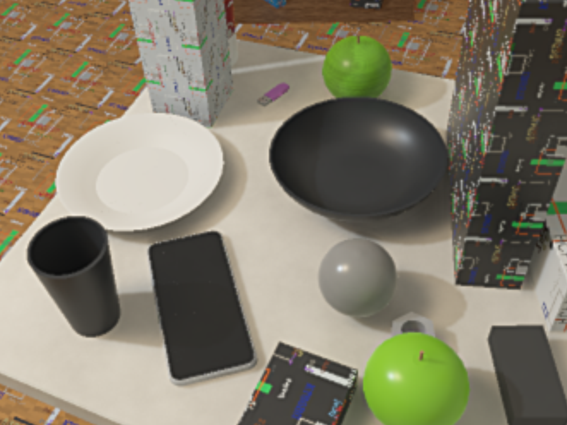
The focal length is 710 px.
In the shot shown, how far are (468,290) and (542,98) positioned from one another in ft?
0.686

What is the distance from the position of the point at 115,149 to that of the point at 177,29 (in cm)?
15.0

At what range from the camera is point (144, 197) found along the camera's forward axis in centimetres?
72.0

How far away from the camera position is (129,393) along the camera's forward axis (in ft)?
1.883

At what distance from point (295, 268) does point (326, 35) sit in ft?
5.118

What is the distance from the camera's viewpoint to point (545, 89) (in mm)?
476

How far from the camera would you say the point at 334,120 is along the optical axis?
761mm

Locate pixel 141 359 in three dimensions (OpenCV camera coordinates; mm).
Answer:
(-121, 125, 595)

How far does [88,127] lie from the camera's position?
186.4cm

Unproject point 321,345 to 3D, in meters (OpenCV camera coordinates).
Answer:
(0.031, 0.112, 0.600)

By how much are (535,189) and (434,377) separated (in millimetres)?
161

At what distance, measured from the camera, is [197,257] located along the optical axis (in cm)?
65.8

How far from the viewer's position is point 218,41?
76.3 centimetres

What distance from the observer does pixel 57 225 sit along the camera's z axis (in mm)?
575
